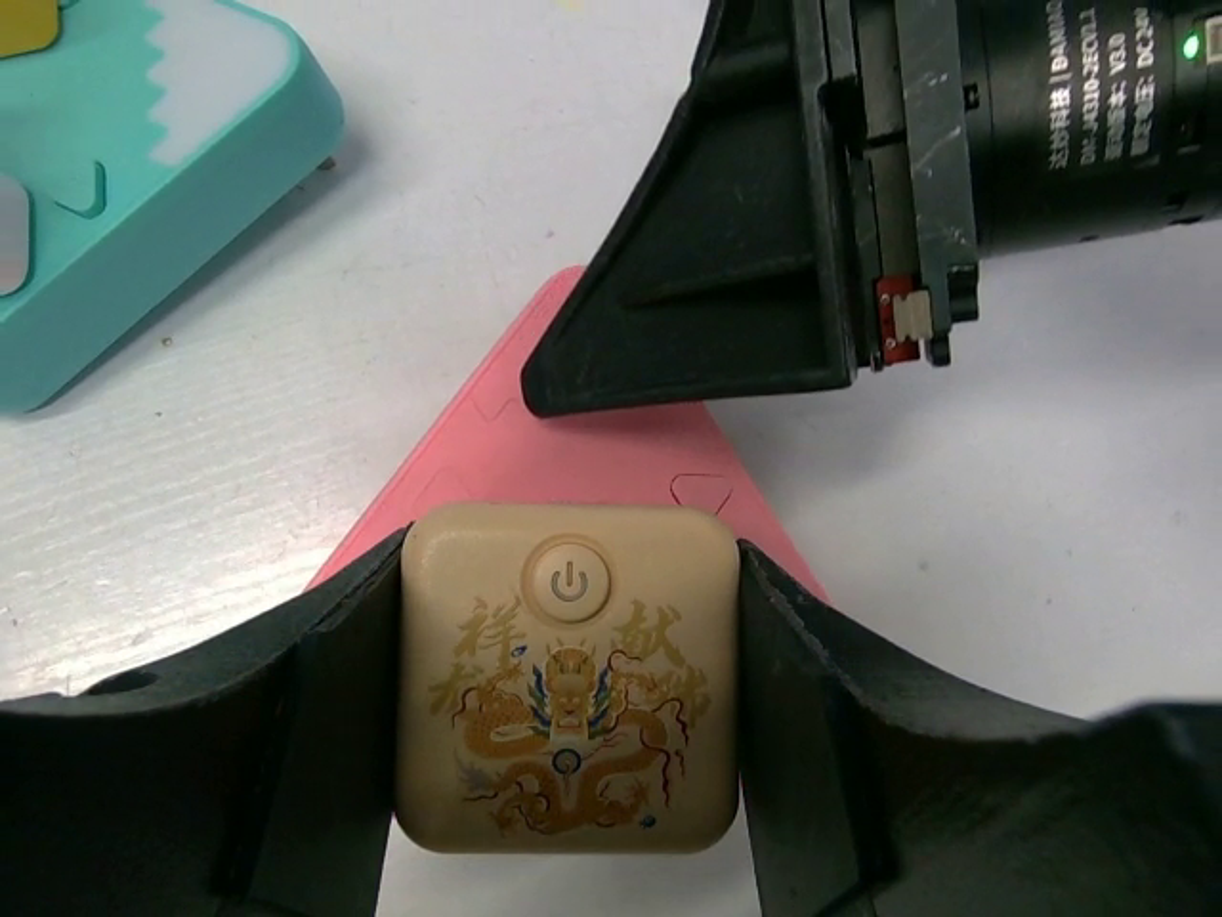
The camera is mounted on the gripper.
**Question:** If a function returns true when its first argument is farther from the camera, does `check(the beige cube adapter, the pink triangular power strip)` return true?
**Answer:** no

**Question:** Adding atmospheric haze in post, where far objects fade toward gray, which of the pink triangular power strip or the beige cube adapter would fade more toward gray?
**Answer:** the pink triangular power strip

